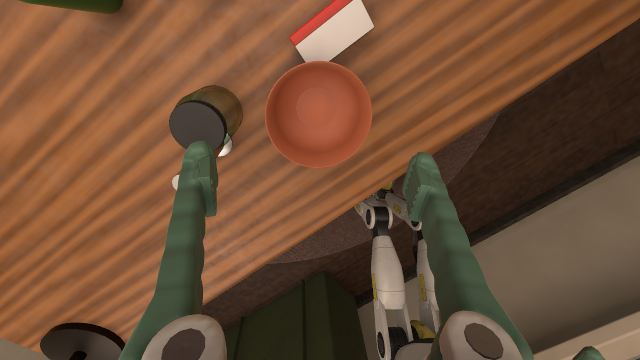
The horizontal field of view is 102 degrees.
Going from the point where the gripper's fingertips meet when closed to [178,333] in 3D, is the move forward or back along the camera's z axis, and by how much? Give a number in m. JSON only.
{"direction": "back", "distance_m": 0.112}

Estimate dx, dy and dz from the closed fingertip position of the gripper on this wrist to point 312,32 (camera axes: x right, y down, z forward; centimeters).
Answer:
(-0.9, -23.9, 26.1)

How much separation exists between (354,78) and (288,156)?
17.2 centimetres

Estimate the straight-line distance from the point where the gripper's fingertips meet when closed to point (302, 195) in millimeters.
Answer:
438

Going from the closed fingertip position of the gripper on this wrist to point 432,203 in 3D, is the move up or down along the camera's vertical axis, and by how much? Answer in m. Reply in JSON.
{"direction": "down", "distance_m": 0.020}

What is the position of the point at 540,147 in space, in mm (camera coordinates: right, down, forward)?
(1318, -194, 1562)

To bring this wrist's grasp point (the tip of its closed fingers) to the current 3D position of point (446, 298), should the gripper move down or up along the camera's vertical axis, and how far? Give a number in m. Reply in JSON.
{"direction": "down", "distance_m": 0.052}

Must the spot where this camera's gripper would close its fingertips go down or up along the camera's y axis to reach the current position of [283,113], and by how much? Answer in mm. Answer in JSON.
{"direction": "up", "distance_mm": 118}

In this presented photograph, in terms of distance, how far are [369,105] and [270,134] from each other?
17.3 cm

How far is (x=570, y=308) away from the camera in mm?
1325

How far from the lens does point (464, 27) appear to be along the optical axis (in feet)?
1.540

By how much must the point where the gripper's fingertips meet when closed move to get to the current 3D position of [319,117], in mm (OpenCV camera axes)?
(3, -116, 344)

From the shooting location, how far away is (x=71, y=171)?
1.784ft

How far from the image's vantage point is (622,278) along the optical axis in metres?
1.283

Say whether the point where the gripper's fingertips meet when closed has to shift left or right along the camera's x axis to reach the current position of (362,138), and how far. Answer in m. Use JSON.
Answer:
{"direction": "right", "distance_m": 0.079}

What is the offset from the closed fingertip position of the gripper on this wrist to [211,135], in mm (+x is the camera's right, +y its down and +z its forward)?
(-165, -61, 231)

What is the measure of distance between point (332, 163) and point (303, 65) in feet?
0.568

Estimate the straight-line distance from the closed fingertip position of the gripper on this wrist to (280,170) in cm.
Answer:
40.9

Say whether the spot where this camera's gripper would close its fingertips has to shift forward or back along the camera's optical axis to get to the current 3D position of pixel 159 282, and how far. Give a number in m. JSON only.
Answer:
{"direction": "back", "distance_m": 0.097}

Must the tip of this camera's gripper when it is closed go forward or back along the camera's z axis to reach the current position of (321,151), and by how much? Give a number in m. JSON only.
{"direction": "forward", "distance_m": 0.339}
